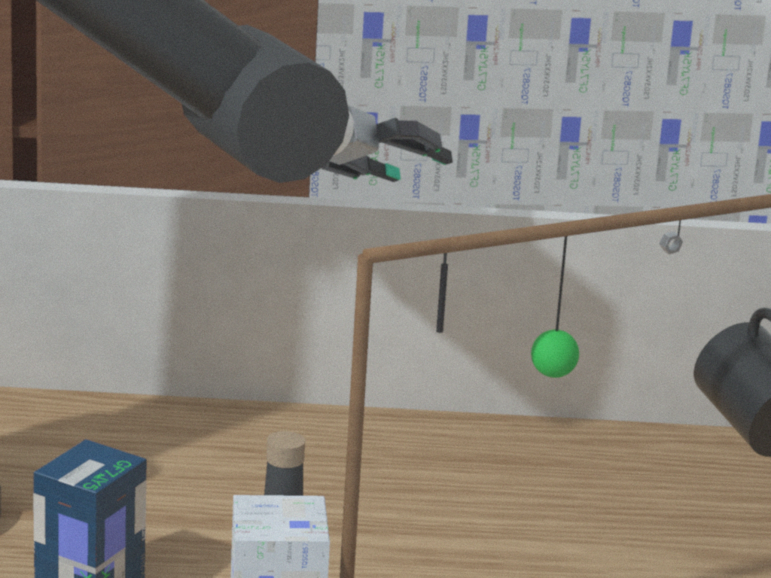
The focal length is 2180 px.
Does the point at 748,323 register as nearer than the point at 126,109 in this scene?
Yes

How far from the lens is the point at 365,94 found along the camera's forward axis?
4261mm

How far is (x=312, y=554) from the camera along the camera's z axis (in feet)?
5.367

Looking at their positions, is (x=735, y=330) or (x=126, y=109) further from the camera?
(x=126, y=109)

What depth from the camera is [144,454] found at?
2.171 metres

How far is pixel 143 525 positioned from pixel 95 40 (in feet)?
1.398

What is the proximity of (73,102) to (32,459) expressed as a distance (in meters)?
0.592

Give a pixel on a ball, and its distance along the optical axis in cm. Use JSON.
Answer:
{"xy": [555, 353], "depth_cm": 176.9}

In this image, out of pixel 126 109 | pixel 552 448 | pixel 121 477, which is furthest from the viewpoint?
pixel 126 109

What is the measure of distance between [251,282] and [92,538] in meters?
0.464

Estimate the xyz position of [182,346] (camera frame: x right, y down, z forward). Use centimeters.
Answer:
(-21.2, 6.0, 227.3)

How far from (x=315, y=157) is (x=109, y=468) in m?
0.325

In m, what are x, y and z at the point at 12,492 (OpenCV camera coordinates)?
(-0.357, 0.195, 2.085)

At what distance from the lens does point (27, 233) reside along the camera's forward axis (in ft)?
7.298

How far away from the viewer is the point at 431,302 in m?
2.251

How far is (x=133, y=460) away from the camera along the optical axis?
1888 mm

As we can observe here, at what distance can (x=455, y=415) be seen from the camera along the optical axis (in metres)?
2.291

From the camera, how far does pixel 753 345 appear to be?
1.900 m
